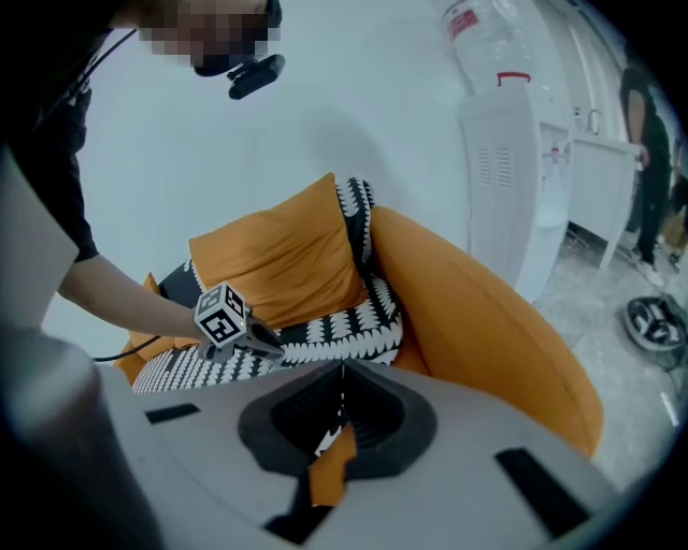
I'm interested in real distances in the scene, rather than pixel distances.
The distance from point (418, 201) to point (240, 158) is 64.9 cm.
The estimated distance from point (362, 235) to point (272, 310) is 31.5 cm.
For point (298, 228) versus point (317, 163), closer to the camera is point (298, 228).
The camera is separated from point (240, 158) by 41.6 cm.
The distance from point (317, 163) to point (219, 247) is 39.8 cm.
The camera is separated from point (219, 247) by 39.9 cm.
In this image, the depth of point (362, 235) is roughly 42.9 cm.
From where the picture was taken, point (272, 310) is about 40.3 cm away.
